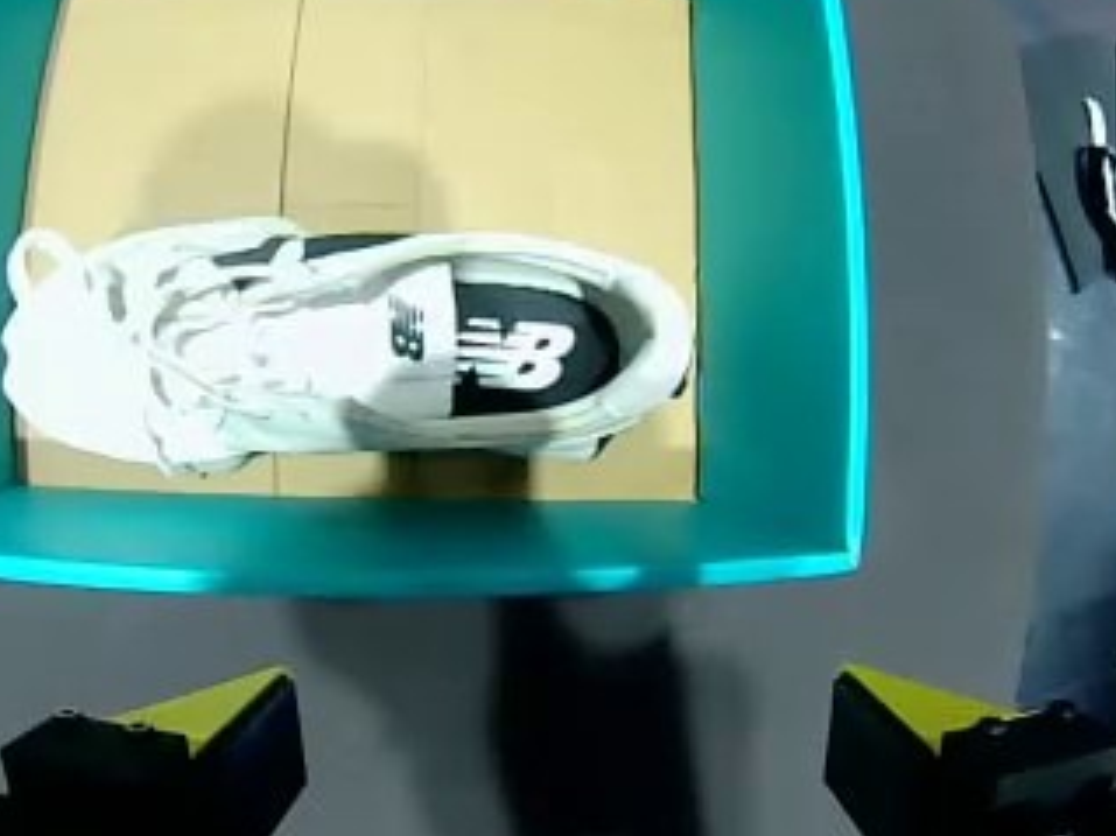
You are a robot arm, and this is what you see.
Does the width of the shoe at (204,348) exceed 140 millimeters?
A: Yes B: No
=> B
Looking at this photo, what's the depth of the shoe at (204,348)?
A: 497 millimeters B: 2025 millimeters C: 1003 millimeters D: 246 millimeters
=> D
